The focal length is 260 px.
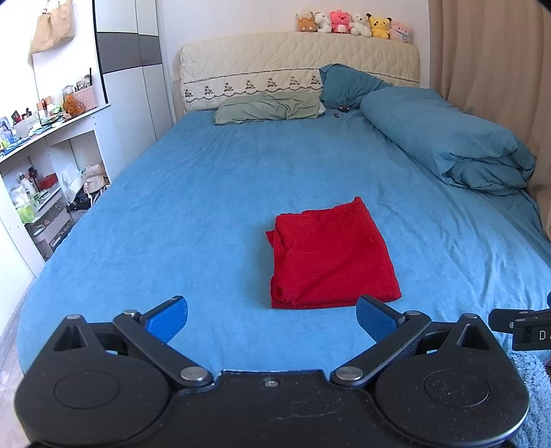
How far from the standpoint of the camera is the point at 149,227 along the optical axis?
62.2cm

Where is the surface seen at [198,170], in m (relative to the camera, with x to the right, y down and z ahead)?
(-0.285, -0.199, 0.938)

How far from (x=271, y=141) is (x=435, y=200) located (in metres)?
0.770

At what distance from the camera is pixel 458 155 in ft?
2.393

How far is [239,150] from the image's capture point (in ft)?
3.604

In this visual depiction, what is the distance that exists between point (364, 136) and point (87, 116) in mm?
1355

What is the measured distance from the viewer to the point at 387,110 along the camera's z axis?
44.48 inches

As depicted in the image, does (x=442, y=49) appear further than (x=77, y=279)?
Yes

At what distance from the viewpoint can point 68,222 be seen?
1.183m

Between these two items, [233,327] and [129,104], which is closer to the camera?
[233,327]

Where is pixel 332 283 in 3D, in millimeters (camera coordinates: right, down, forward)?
(96, 98, 423)

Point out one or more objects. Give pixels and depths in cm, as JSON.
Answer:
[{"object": "red cloth", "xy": [332, 256], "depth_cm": 47.6}, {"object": "blue bed", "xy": [190, 205], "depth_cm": 72.0}]

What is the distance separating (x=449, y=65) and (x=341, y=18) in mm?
938

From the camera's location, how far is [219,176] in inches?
34.67

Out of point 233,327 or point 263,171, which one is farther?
point 263,171

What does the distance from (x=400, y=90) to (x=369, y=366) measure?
1628 mm

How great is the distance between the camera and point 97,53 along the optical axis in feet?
3.071

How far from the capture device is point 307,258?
1.521 feet
